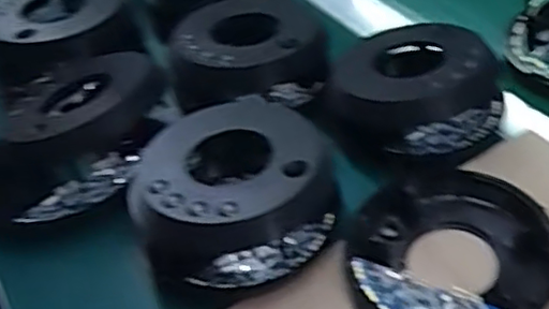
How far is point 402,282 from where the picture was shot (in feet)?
1.338

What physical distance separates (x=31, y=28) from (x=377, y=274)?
349mm

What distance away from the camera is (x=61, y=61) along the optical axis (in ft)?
1.930

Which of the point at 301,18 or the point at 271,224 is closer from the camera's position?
the point at 271,224

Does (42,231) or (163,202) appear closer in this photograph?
(163,202)

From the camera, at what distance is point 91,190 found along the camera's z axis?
50.7cm

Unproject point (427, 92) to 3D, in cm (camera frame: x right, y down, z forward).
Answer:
(10.4, -4.2, 46.4)

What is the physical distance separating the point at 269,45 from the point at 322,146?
126 millimetres

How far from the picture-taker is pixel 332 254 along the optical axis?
0.439m

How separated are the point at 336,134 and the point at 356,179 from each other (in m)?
0.036

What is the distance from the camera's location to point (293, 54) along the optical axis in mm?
512

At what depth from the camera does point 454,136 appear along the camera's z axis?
0.500 metres

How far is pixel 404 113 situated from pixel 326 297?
0.137 metres

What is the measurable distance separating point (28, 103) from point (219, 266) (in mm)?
209

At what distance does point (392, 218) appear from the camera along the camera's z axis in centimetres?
46.2

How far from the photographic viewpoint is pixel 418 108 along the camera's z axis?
0.465 metres

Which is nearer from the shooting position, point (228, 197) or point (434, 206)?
point (228, 197)

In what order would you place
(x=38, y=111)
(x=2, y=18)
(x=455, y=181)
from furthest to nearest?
(x=2, y=18) → (x=38, y=111) → (x=455, y=181)

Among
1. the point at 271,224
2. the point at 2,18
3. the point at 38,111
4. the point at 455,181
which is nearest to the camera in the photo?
the point at 271,224

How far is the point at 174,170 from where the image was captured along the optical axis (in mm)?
437

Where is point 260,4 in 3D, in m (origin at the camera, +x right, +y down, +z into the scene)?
(-0.012, -0.126, 0.585)

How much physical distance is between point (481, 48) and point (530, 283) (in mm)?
179

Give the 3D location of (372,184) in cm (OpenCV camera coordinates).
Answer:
(6.9, 2.1, 48.4)
